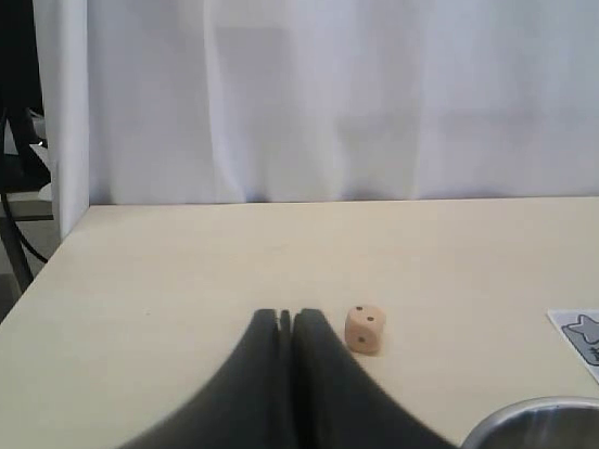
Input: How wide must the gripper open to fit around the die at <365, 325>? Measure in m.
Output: 0.030 meters
